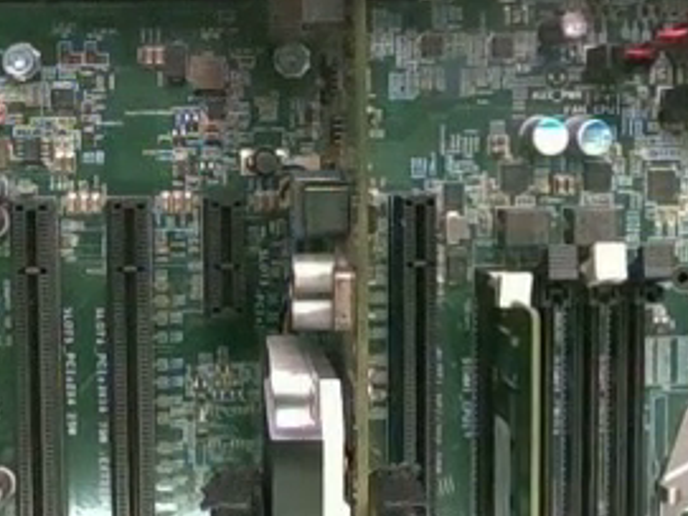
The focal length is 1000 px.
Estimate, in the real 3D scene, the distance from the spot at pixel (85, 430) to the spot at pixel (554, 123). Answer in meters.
0.12 meters.
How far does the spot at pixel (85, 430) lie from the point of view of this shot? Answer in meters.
0.22 meters.
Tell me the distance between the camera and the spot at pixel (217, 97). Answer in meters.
0.21 meters.
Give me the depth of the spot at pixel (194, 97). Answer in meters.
0.21 meters.
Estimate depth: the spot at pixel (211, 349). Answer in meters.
0.22 meters.
